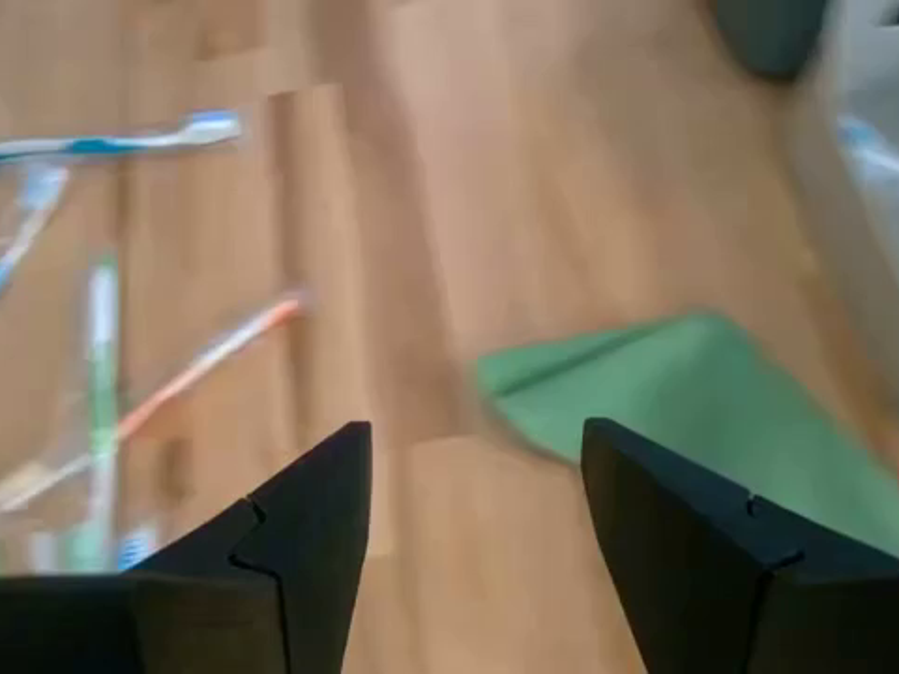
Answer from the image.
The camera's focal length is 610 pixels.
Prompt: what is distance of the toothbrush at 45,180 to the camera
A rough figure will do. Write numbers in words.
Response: three hundred seventy-five millimetres

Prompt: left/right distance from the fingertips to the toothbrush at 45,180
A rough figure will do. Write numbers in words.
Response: two hundred fifty-one millimetres to the left

